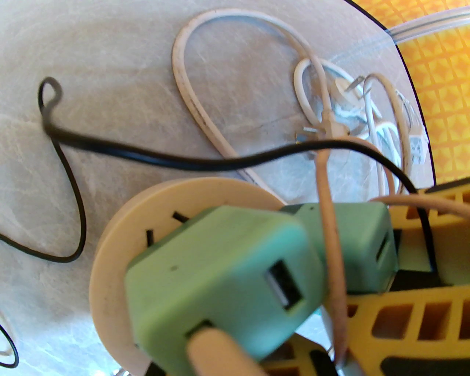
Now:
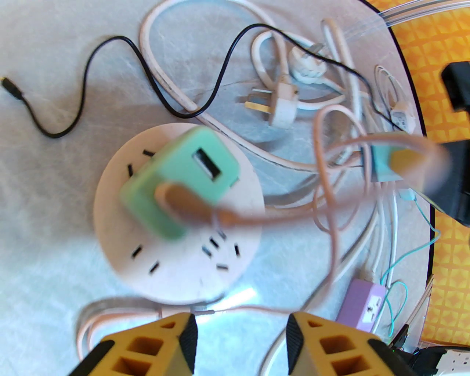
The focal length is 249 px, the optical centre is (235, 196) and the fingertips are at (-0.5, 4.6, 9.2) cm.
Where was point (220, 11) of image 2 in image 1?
[259, 33]
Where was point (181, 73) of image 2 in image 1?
[228, 106]
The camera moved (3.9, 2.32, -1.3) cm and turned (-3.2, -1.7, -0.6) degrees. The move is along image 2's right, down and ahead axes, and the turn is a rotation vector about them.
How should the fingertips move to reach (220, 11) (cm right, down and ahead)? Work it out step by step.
Match in image 1: (259, 33)
Lens distortion: too large to triangulate
Depth by eye ~ 17.0 cm
Right of the camera ~ -1.3 cm
Down from the camera ~ -16.4 cm
Offset = (right, down, depth) - fingertips = (-1.3, -16.4, 17.0) - (-0.5, 4.6, 9.2) = (-0.8, -21.0, 7.8) cm
Would closing now pinch that exact spot? no
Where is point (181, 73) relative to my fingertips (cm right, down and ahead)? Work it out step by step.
Match in image 1: (228, 106)
Lens distortion: too large to triangulate
Depth by eye ~ 15.6 cm
Right of the camera ~ -3.8 cm
Down from the camera ~ -8.7 cm
Offset = (right, down, depth) - fingertips = (-3.8, -8.7, 15.6) - (-0.5, 4.6, 9.2) = (-3.3, -13.3, 6.4) cm
Would closing now pinch that exact spot? no
